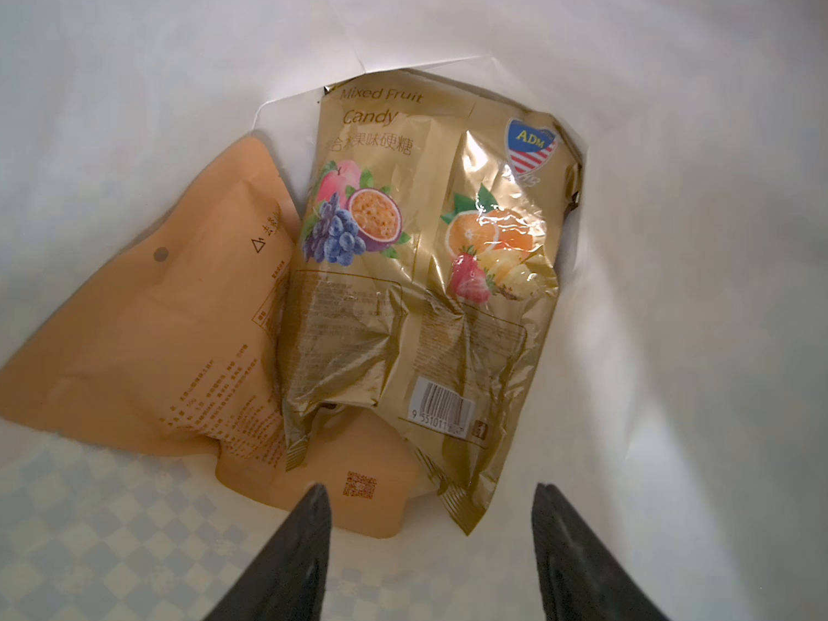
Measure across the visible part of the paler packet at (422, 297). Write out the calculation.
Physical size ≈ 16.8 cm
Opposite edges: (292, 271), (548, 324)
Apparent size = √((548 − 292)² + (324 − 271)²) = 261 px
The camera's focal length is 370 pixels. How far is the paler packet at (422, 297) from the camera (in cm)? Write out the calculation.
Distance from the camera = focal length × physical size / apparent size = 370 × 16.8 / 261 = 23.8 cm
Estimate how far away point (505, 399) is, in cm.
23.9
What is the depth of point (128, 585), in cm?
15.7
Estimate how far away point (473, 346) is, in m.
0.238
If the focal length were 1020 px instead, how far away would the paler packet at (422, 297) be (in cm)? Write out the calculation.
Distance from the camera = focal length × physical size / apparent size = 1020 × 16.8 / 261 = 65.7 cm
